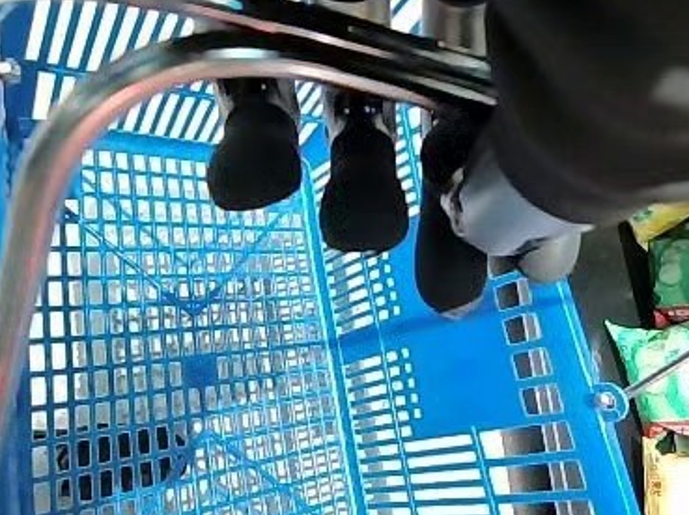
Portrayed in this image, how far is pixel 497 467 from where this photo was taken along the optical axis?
0.345m

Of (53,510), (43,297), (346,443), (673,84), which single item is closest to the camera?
(673,84)

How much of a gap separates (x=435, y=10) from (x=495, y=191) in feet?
0.143

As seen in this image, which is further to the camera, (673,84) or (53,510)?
(53,510)

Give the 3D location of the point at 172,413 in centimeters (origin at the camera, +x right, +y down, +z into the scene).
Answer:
(-10.9, 10.0, 37.7)

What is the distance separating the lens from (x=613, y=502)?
0.286 meters

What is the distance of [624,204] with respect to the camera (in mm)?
77

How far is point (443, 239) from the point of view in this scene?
0.128 metres

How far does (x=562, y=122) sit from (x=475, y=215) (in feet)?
0.123

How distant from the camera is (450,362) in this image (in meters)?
0.383

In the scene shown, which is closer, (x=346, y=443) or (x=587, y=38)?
(x=587, y=38)

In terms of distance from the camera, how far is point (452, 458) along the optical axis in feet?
1.252

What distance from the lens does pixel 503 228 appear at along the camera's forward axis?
0.100 m

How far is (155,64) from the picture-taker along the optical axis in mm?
86

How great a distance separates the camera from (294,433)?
421 mm

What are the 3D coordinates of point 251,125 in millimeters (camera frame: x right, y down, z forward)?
(-20, -28, 125)

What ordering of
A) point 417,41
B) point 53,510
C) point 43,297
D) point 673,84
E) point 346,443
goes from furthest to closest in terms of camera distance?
point 346,443
point 43,297
point 53,510
point 417,41
point 673,84

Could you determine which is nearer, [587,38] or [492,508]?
[587,38]

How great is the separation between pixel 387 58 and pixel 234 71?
24mm

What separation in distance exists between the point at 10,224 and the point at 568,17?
0.096 m

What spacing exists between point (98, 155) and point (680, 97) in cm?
38.7

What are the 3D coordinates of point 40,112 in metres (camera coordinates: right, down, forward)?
(-0.160, -0.076, 0.315)

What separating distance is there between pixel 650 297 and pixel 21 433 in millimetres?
962
